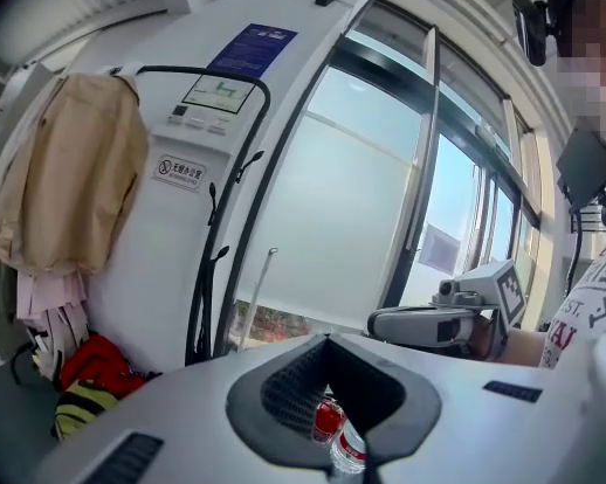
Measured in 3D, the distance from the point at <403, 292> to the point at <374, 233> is 18.5 inches.
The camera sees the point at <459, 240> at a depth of 45.3 inches.
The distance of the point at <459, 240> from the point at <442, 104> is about 48.6 inches.
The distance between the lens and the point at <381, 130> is 44.2 inches.
